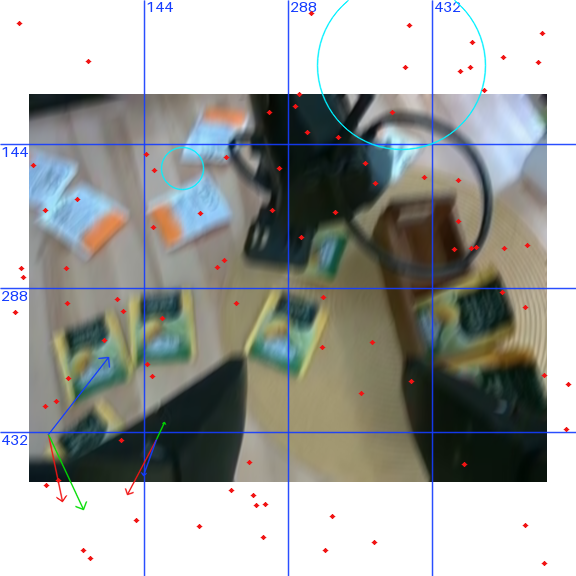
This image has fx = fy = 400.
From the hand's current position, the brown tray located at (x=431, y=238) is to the right.
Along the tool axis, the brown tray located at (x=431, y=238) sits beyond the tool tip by 0.31 m.
